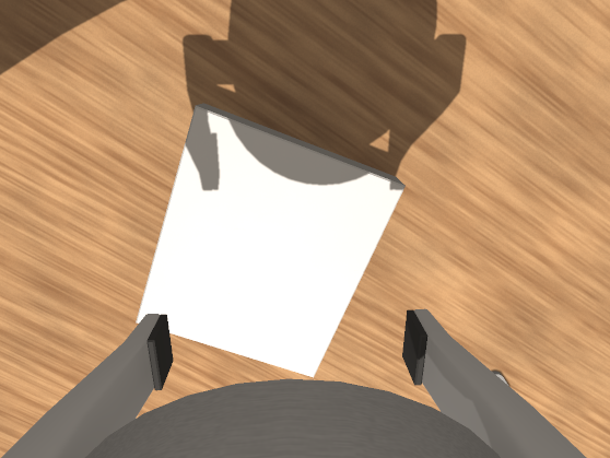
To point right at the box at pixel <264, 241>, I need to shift 1.2 centimetres to the left and 0.3 centimetres up.
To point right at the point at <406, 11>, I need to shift 5.7 centimetres to the right and 11.0 centimetres up.
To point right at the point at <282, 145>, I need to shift 0.2 centimetres to the left and 5.1 centimetres up.
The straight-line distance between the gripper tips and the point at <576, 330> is 21.9 centimetres.
